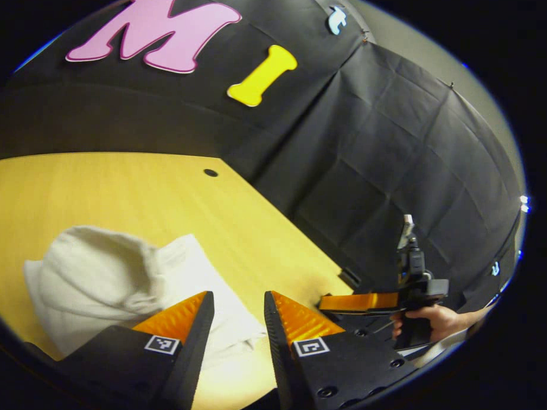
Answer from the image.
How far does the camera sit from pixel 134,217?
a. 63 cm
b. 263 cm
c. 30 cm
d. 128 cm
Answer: c.
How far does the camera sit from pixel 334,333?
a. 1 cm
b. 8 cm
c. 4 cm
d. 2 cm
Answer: b.
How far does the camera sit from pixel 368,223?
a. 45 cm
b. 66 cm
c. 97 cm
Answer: c.
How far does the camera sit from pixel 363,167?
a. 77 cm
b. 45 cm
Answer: a.
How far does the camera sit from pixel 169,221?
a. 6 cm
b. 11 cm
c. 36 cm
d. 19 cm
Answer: c.
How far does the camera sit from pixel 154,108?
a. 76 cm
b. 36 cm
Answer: b.
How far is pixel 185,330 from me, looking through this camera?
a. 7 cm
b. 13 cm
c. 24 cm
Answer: a.
